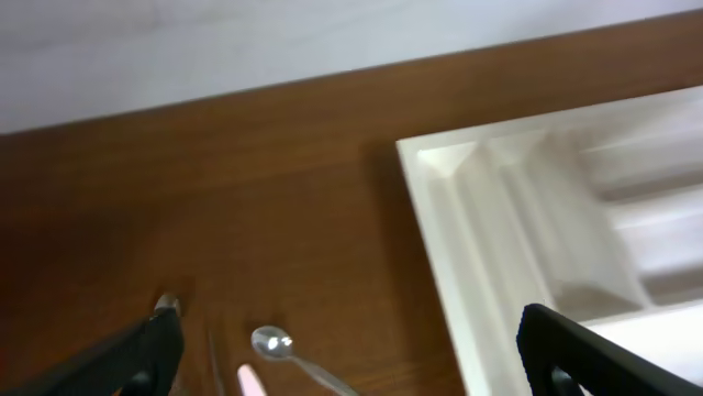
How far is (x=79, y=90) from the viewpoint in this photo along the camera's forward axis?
0.466 metres

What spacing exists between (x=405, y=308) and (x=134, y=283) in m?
0.302

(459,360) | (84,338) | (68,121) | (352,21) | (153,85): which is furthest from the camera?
(68,121)

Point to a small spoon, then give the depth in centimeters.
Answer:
(271, 343), 35.2 centimeters

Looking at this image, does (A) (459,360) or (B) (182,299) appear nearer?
(A) (459,360)

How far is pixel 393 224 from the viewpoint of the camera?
40.8 centimetres

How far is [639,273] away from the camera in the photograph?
357mm

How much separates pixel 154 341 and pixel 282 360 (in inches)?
11.77

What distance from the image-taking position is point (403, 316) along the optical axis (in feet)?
1.195

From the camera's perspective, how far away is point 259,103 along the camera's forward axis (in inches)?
19.68

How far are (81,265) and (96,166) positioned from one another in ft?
0.451

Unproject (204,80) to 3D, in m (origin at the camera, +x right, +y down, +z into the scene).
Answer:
(-0.205, -0.163, 0.488)

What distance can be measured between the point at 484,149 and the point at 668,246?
0.214m

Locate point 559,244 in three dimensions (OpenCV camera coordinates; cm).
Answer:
(22.2, 4.9, 38.2)

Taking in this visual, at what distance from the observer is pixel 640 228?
37.9 centimetres

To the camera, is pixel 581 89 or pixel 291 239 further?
pixel 581 89

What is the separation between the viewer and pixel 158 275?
1.312 ft

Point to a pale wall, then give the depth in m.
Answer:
[275,44], 0.457 m

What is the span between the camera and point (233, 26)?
1.393 feet
